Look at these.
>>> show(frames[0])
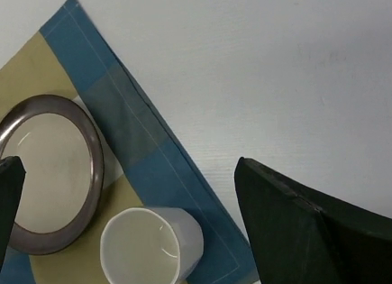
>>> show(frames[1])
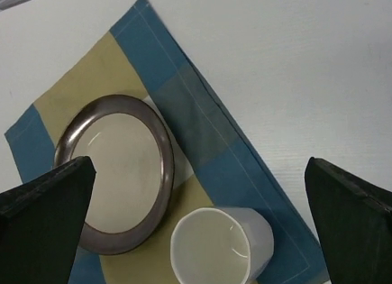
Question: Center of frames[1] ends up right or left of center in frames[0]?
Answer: left

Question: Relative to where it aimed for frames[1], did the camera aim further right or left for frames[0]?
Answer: right

